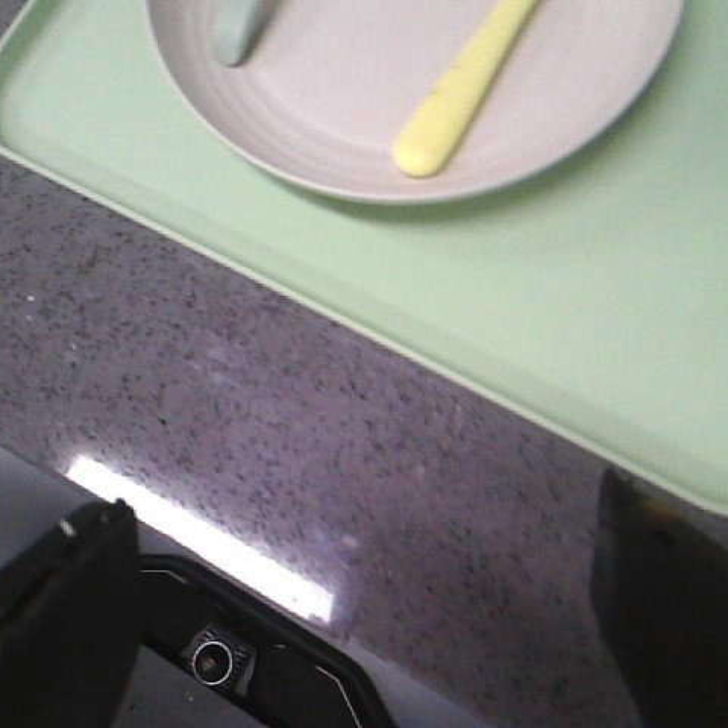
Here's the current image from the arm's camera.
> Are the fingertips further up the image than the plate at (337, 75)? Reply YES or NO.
NO.
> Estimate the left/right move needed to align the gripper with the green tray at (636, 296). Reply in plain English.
The arm's lateral step to align the jaws with the green tray at (636, 296) is 10.9 centimeters to the right.
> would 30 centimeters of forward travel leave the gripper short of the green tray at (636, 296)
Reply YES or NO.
NO
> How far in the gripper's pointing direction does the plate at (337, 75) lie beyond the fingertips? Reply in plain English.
In the gripper's forward direction, the gap from the tips to the plate at (337, 75) measures 25.9 centimeters.
